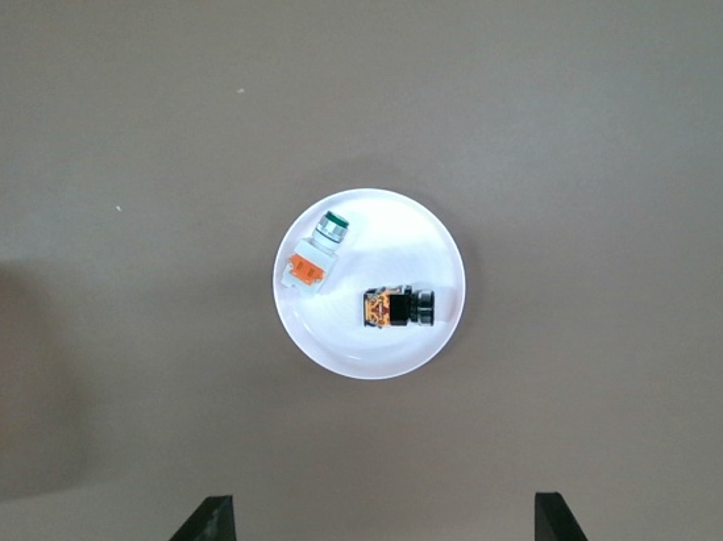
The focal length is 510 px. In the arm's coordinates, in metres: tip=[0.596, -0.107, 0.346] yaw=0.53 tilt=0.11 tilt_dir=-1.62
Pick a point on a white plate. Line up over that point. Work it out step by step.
White plate: pixel (395, 244)
Going straight down, the gripper lands at: (422, 309)
Offset right in the picture ≈ -0.026 m
Offset up in the picture ≈ 0.062 m
Picture right, in the arm's axes = (cos(yaw), sin(yaw)) = (cos(0.53), sin(0.53)) = (0.863, 0.506)
Picture up, in the arm's axes = (-sin(yaw), cos(yaw)) = (-0.506, 0.863)
Move = offset right × picture right + offset up × picture up = -0.026 × (0.863, 0.506) + 0.062 × (-0.506, 0.863) = (-0.054, 0.040) m
Target = tip + move = (0.596, -0.107) + (-0.054, 0.040) = (0.542, -0.067) m
Length of the move = √((-0.054)² + 0.040²) = 0.067 m
Lined up already (within 0.02 m)? 0.067 ≥ 0.02, so no
